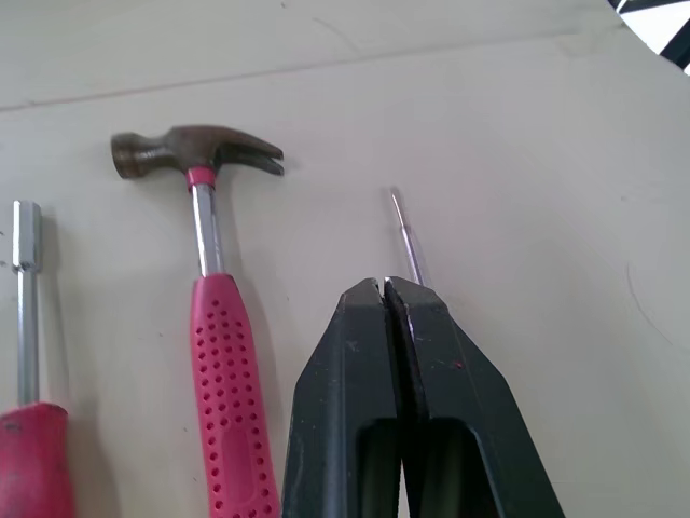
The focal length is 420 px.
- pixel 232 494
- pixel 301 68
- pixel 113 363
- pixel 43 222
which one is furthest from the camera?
pixel 301 68

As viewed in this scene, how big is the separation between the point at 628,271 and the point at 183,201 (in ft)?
0.67

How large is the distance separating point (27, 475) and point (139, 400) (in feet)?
0.12

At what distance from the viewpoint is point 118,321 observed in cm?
15.9

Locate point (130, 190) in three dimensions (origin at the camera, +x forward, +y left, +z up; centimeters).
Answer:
(18.7, 9.7, 3.2)

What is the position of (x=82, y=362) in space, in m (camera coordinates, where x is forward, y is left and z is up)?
(0.151, 0.096, -0.036)

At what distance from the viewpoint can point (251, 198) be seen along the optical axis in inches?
7.54

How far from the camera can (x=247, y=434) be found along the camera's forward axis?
14.0 centimetres

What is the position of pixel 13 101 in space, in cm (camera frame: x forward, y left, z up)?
(20.8, 16.7, 7.9)

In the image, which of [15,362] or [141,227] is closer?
[15,362]

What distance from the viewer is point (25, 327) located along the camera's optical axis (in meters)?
0.15

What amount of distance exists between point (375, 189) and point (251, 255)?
0.218 feet

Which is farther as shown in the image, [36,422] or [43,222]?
[43,222]

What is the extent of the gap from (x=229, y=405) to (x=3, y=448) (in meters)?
0.07

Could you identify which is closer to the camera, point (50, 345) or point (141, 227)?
point (50, 345)

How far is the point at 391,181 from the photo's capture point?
20.5 cm

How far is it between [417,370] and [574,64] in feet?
0.95

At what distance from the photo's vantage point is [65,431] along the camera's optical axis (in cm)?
14.0

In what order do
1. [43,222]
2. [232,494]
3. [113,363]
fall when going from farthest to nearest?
[43,222], [113,363], [232,494]

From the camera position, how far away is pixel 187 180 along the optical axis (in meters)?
0.18

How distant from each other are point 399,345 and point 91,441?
0.411 ft

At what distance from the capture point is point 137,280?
6.58 inches

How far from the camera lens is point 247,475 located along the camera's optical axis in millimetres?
135
